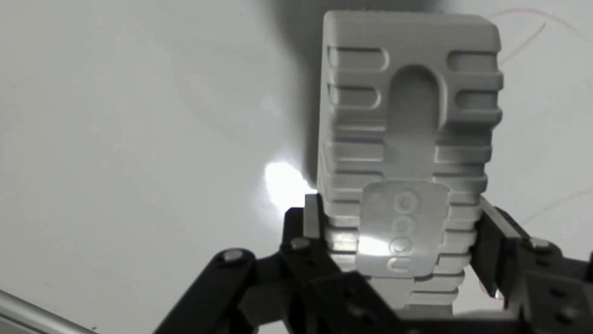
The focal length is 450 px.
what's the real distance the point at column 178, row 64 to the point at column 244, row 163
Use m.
The distance is about 0.071 meters.
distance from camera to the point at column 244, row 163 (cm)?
Looks like 27.9 centimeters.
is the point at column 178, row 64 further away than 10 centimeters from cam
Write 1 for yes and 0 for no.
1
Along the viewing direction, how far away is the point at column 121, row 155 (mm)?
280 millimeters from the camera.
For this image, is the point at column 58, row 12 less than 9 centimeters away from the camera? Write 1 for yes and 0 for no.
0
